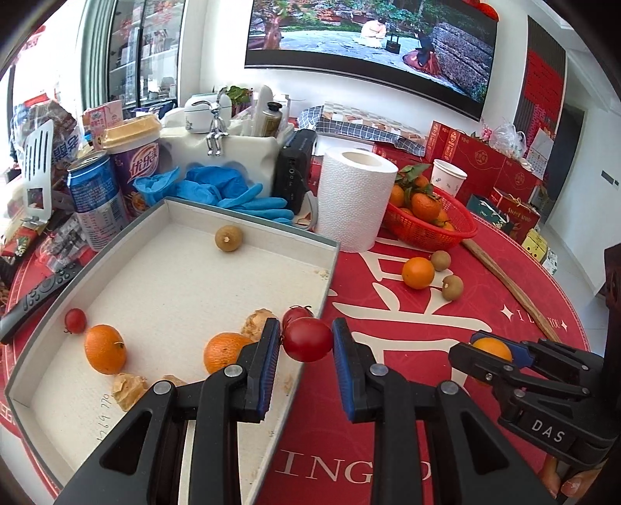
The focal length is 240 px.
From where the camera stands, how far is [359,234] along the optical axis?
0.813 feet

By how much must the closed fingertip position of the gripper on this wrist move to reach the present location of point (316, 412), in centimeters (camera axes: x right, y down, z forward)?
(0.8, 6.4, 0.7)

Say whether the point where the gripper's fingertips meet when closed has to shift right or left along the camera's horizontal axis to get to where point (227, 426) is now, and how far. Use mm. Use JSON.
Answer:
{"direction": "left", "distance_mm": 21}

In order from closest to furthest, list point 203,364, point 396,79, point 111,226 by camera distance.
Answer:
point 203,364, point 111,226, point 396,79

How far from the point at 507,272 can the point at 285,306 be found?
36.4 centimetres

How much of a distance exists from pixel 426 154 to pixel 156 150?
1.603 m

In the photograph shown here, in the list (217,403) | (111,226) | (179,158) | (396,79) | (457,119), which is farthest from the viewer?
(457,119)

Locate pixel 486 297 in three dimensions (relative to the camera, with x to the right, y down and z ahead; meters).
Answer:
(0.232, 0.041, 0.238)

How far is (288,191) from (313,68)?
5.411 ft

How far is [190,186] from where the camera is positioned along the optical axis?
244mm

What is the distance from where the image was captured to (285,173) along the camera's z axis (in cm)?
26.5

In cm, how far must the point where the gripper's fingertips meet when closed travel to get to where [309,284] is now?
8.9

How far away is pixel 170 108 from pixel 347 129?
1308 millimetres

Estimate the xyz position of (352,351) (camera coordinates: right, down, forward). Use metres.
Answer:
(0.019, 0.034, 0.090)

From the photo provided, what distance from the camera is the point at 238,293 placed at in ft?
0.651

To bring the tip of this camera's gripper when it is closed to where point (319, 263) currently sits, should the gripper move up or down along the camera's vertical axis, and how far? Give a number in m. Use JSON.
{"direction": "up", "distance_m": 0.037}

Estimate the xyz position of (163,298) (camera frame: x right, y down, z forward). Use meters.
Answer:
(-0.123, 0.029, 0.181)

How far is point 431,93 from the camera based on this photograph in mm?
1233

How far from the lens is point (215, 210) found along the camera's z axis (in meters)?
0.231

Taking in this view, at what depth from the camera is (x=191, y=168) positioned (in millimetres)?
261

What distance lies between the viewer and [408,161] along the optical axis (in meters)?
1.204

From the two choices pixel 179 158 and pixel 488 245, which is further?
pixel 488 245

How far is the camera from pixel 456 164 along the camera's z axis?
1.119 meters

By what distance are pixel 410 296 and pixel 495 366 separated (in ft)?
0.423

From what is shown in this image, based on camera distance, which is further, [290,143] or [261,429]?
[290,143]

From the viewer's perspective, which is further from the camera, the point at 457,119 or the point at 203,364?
the point at 457,119

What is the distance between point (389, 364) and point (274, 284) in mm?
120
